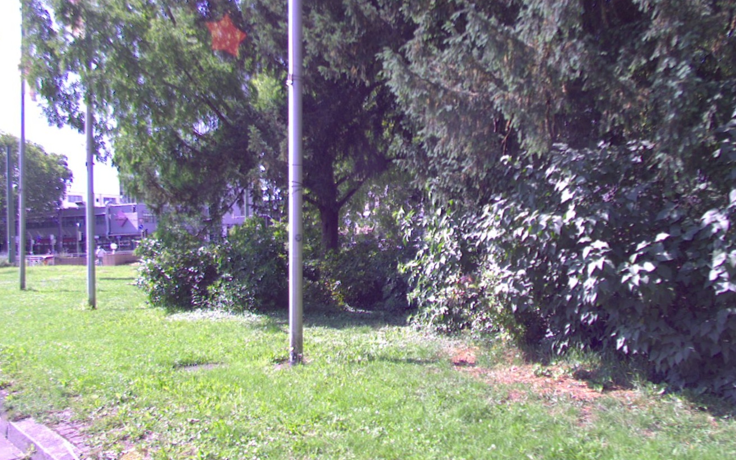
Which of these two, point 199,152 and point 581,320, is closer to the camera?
point 581,320

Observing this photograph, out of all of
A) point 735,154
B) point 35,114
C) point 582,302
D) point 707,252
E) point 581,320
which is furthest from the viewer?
point 35,114

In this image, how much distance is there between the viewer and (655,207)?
4083 millimetres

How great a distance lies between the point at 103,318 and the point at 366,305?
197 inches

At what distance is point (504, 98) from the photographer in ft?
13.3

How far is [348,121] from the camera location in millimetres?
10851

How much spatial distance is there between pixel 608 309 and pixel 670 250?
2.85ft

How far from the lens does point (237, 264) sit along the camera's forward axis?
10911 millimetres

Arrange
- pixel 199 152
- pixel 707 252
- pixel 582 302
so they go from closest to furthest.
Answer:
pixel 707 252
pixel 582 302
pixel 199 152

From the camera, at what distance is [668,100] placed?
4.17 meters

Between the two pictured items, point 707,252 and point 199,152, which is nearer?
point 707,252

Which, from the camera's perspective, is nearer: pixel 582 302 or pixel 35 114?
pixel 582 302

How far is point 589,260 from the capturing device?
4.19 m

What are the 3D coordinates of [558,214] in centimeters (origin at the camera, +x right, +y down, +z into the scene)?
(170, -14, 488)

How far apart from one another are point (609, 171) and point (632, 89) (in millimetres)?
663

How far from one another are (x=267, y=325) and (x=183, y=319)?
1.85 metres

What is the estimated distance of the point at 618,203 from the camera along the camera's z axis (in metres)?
4.05

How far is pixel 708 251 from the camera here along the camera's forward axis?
3808 millimetres

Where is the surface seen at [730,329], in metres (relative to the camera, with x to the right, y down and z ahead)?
(2.50, 0.67, 3.66)

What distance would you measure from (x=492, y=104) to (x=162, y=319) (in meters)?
7.90

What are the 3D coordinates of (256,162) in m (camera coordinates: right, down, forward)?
(-2.06, -1.22, 10.65)

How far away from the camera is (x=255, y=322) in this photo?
9.70 meters

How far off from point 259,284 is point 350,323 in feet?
6.45
